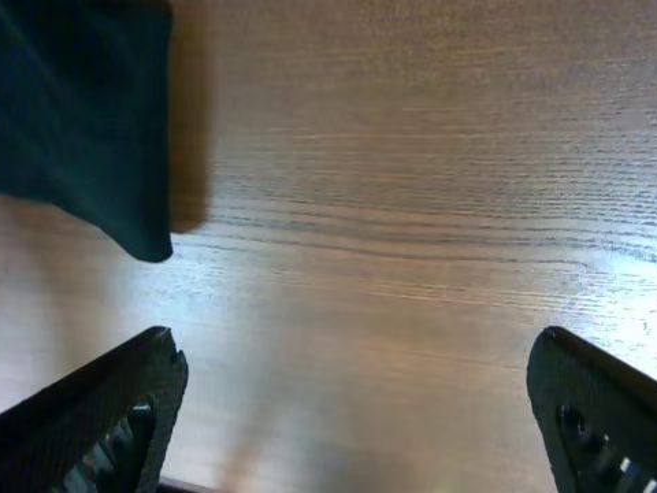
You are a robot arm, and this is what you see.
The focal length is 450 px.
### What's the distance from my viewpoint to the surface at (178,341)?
That's 35.5 cm.

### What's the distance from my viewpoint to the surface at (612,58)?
That's 16.9 cm.

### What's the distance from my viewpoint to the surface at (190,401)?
That's 39.3 cm.

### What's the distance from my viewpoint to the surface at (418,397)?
That's 30.0 cm.

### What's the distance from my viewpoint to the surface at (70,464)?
That's 7.2 cm.

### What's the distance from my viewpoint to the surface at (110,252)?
That's 32.7 cm.

